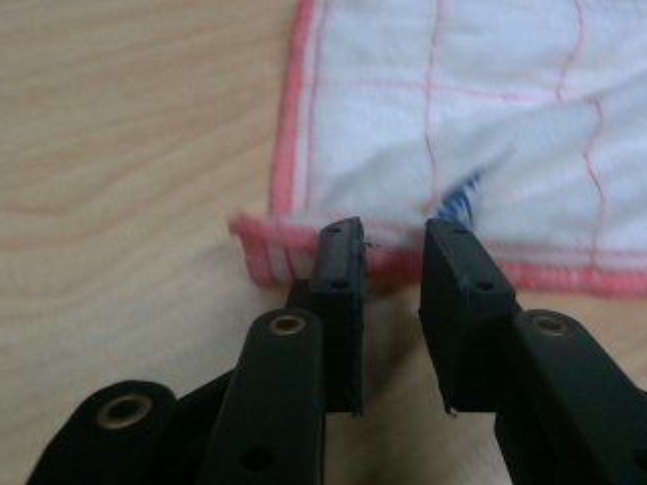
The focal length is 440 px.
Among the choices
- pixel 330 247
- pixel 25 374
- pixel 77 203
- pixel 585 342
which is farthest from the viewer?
pixel 77 203

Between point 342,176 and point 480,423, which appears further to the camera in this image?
point 342,176

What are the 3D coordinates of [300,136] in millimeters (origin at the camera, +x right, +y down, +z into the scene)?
(-7, -34, 140)

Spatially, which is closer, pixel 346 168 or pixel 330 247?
pixel 330 247

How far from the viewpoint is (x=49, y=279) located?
0.121 m

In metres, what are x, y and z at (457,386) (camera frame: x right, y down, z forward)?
(0.024, 0.025, 0.076)

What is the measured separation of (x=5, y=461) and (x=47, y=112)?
0.104 meters

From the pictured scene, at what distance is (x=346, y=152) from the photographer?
0.137m

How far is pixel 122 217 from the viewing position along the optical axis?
0.129m

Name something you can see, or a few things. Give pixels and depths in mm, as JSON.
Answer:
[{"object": "cloth", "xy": [579, 152], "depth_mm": 133}]

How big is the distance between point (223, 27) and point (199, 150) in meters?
0.058

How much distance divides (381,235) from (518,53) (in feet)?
0.326

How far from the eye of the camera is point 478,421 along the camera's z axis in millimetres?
100

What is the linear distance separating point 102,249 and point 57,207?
21 mm

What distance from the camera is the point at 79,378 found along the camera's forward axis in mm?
109

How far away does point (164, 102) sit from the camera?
0.488 feet

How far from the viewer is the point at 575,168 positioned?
13.0 centimetres

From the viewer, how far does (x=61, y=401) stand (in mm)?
106
